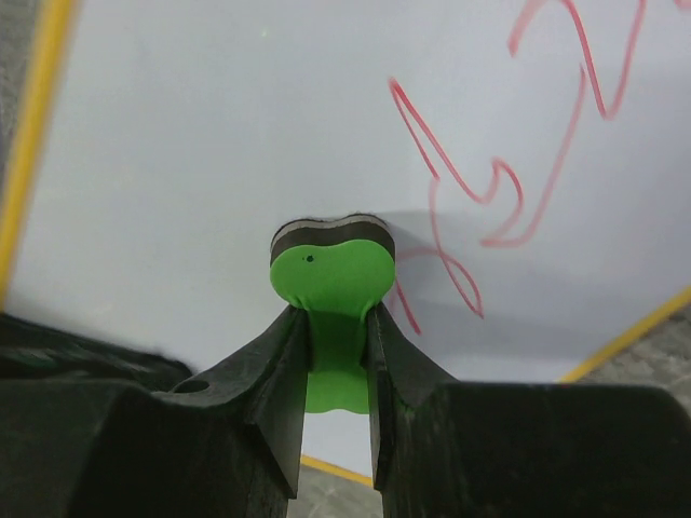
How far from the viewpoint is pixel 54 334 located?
15.8 centimetres

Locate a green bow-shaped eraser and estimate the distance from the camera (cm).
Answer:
[329, 275], 12.5 cm

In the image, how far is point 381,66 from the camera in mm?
112

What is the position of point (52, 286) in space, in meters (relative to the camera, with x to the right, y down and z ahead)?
(-0.112, 0.011, 0.155)

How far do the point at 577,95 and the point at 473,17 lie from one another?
35 millimetres

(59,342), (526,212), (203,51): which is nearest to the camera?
(203,51)

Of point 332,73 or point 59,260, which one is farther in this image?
point 59,260

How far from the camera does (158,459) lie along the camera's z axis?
0.04 m

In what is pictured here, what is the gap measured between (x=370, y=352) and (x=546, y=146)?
0.08m

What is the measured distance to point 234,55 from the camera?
11.2 centimetres

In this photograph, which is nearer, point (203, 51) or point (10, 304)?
point (203, 51)

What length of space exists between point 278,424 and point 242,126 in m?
0.08

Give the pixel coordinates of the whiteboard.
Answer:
(194, 140)

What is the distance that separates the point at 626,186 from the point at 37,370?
21.2 cm

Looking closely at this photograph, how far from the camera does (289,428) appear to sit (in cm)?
9.9

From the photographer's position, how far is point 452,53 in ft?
0.36

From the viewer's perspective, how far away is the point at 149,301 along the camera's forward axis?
0.521 feet

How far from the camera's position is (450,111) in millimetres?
117

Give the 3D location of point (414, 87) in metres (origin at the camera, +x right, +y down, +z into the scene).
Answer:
(0.016, -0.046, 0.114)
